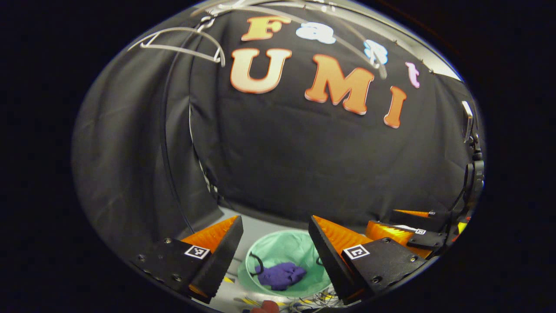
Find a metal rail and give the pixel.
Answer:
(396, 42)

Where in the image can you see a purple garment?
(282, 275)

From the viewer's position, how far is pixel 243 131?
57.1 cm

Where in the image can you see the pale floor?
(264,226)

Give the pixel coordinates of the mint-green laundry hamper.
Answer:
(278,248)

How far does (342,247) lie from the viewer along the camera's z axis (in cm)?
7.4

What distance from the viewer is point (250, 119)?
0.547 metres

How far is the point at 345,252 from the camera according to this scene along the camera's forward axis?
60 mm

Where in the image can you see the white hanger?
(178, 41)

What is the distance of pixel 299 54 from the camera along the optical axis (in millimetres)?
401
